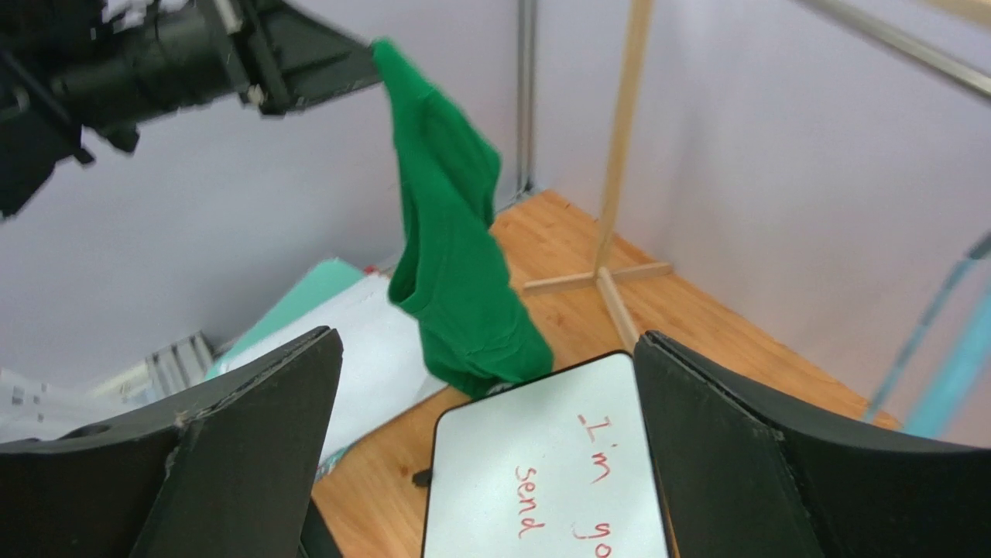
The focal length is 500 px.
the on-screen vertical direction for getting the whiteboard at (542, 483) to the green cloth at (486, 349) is up
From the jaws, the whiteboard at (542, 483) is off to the right as seen in the photo.
